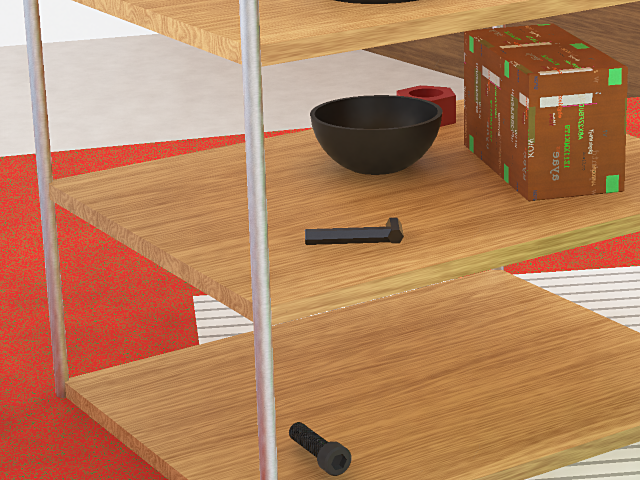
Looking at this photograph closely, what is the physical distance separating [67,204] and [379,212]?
0.204 m

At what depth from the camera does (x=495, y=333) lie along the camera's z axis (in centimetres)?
127.1

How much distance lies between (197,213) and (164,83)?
396.5cm

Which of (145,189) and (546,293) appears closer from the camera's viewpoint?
(145,189)

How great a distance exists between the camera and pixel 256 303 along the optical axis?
94.1 cm

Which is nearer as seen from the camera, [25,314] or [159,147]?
[25,314]

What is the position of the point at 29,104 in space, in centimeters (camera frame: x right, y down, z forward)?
(-77.9, -36.3, 485.0)

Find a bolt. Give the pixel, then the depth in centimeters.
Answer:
(322,449), 106.7 centimeters

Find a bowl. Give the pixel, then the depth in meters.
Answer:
(376, 143), 1.132 meters

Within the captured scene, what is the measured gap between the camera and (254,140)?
911 millimetres

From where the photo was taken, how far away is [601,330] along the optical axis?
1.271 m

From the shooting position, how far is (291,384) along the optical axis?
3.929ft

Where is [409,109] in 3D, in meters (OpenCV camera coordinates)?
(0.059, -0.087, 1.200)

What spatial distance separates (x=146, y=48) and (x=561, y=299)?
4211 millimetres

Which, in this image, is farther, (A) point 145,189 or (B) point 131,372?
(B) point 131,372

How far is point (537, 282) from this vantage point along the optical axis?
4.577 ft

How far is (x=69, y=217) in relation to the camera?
1.580m

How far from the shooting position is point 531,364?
1218 millimetres

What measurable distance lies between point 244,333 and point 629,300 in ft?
0.966
